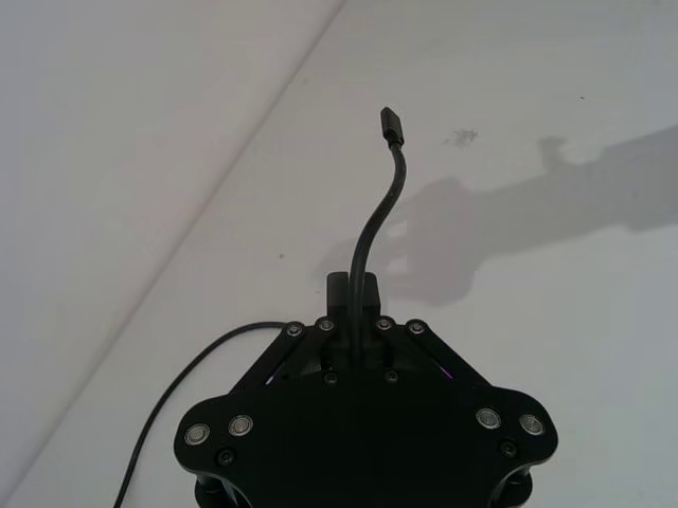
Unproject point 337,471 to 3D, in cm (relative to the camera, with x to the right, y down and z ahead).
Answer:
(0.0, 4.6, 8.9)

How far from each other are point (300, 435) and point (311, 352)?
4.1cm

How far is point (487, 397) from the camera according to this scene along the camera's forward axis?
0.345 feet

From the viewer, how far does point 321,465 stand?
0.296ft

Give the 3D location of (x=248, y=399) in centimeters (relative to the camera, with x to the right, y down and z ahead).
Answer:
(-2.3, 3.6, 10.5)

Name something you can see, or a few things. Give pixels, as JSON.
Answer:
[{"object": "cord", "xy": [372, 233]}]

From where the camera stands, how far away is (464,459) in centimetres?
9.1

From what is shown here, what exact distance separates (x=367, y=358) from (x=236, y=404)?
0.169 ft

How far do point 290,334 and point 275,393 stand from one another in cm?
3.6

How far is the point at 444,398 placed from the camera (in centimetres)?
10.5

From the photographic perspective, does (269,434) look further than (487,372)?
No

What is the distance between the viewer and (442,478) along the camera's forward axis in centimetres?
8.8

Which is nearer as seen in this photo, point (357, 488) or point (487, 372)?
point (357, 488)

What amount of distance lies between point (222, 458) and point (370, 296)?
0.257 feet

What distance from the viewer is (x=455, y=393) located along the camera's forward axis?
0.349ft

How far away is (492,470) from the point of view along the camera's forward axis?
8.9 cm

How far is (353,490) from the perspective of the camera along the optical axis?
0.280 ft

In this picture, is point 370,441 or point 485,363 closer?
point 370,441
